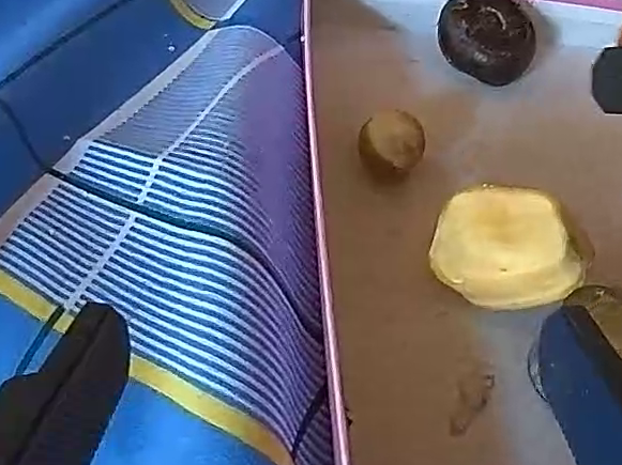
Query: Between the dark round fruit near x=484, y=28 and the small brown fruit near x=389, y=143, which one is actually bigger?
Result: dark round fruit
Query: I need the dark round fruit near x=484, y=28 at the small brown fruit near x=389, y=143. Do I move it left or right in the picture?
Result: left
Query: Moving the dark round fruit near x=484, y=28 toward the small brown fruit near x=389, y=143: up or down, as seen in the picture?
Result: down
